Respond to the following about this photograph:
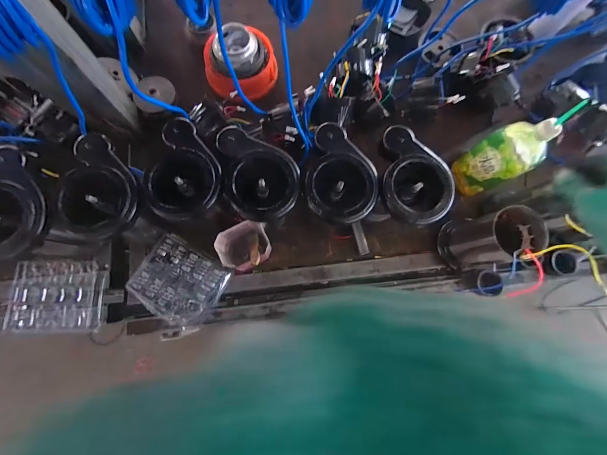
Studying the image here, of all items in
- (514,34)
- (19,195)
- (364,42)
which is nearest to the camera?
(19,195)

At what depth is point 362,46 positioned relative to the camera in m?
0.61

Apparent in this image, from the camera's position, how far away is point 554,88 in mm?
643

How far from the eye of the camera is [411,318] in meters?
0.58

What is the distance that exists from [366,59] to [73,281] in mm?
760

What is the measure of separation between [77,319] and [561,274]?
969mm

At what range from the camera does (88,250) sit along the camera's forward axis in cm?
54.9

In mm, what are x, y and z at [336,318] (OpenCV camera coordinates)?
(71, 195, 588)

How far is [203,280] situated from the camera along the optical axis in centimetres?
55.5

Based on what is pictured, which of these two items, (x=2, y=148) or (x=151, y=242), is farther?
(x=151, y=242)

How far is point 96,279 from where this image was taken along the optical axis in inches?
21.76

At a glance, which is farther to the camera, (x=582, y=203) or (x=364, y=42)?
(x=364, y=42)

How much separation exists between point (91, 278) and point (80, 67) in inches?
14.95

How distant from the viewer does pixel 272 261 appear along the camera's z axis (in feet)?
1.98

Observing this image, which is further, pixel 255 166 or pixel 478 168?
pixel 478 168

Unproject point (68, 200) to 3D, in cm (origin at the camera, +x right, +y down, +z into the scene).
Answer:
(-35.4, -4.0, 41.6)

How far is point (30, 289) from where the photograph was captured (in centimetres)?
53.7

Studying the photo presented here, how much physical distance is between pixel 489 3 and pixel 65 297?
3.932 feet

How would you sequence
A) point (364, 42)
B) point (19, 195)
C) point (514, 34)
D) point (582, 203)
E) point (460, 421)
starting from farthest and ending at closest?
point (514, 34) → point (364, 42) → point (460, 421) → point (19, 195) → point (582, 203)

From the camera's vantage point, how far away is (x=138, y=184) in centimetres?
43.9

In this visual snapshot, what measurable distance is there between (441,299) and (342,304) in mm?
206

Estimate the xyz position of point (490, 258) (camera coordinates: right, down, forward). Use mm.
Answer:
(390, 66, 574)

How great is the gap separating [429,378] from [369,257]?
0.26 metres
